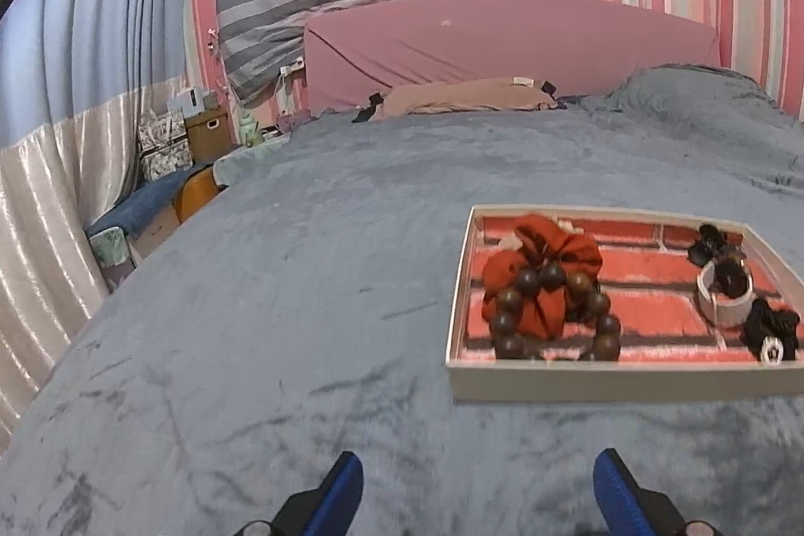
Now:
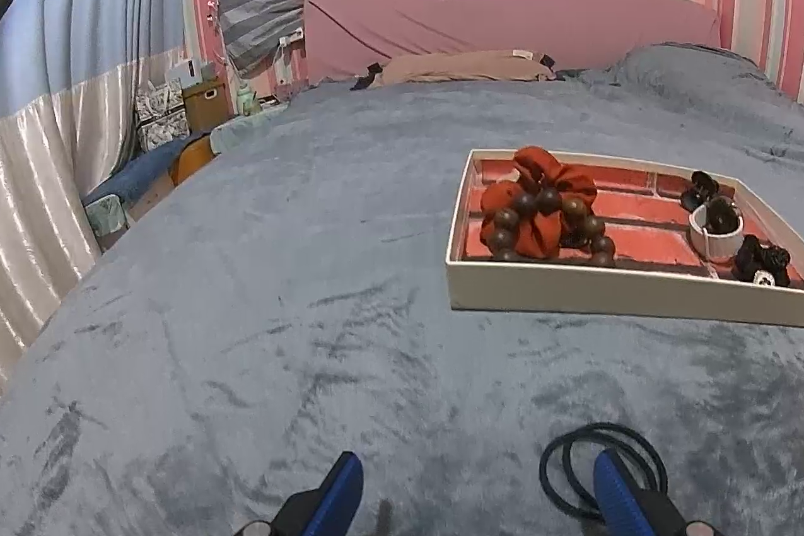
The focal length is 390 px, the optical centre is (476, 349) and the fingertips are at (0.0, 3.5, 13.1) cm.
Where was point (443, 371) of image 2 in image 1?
[445, 476]
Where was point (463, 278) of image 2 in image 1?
[464, 378]
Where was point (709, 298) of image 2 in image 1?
[714, 382]
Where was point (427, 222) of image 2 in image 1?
[427, 292]
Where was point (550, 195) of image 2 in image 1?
[554, 272]
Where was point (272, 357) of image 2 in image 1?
[276, 452]
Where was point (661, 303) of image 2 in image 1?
[666, 390]
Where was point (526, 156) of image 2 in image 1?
[528, 225]
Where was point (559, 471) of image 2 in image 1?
out of view
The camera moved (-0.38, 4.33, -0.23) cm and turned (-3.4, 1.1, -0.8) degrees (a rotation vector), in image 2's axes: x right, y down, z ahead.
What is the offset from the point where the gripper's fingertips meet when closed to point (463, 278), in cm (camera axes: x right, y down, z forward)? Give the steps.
In image 1: (464, 378)
Lens distortion: small
With the camera's turn undone = (464, 378) rotated by (3.4, -1.1, 0.8) degrees = (456, 355)
Disparity in y = 355 − 278 = 77 px
Pixels from centre = 355 − 349 = 6 px
Depth = (focal length × move down − pixels from centre × move ahead) ÷ disparity = (390 × 4.33 − 6 × (-0.23)) ÷ 77 = (1688.7 − (-1.38)) ÷ 77 = 1690.08 ÷ 77 = 21.9 cm
Right of the camera = (x − centre x) × depth ÷ focal length = (463 − 476) × 21.9 ÷ 390 = -0.7 cm
Down from the camera = (y − centre y) × depth ÷ focal length = (278 − 349) × 21.9 ÷ 390 = -4.0 cm
Offset = (right, down, depth) − fingertips = (-0.7, -4.0, 21.9) − (0.0, 3.5, 13.1) = (-0.7, -7.5, 8.8) cm
If I closed now, would that point be between the fingertips? no
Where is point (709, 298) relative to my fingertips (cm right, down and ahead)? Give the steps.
In image 1: (714, 382)
Lens distortion: too large to triangulate
Estimated depth ≈ 21.4 cm
Right of the camera ≈ 14.8 cm
Down from the camera ≈ -3.2 cm
Offset = (right, down, depth) − fingertips = (14.8, -3.2, 21.4) − (0.0, 3.5, 13.1) = (14.8, -6.7, 8.3) cm
If I closed now, would that point be between the fingertips? no
